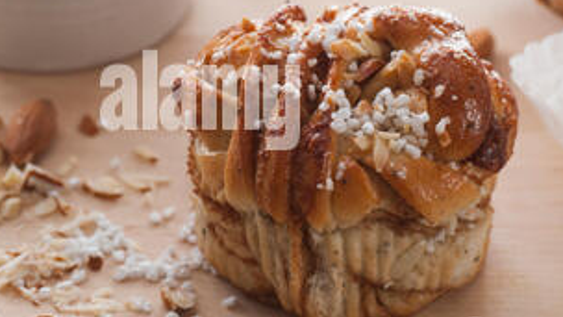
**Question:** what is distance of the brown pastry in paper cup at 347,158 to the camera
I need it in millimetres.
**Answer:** About 440mm.

